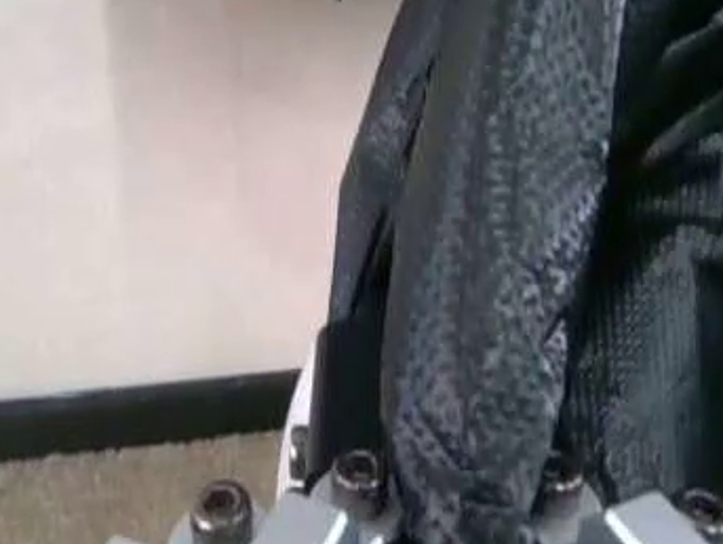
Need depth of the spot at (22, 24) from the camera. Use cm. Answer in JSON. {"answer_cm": 38.9}
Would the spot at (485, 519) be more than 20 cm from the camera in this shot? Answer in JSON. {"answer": false}
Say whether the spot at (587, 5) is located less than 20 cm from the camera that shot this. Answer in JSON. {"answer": true}
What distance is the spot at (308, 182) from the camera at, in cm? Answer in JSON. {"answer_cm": 51.2}
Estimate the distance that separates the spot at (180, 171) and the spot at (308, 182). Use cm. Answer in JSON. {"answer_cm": 9.5}
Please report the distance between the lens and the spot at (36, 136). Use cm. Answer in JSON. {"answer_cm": 42.4}
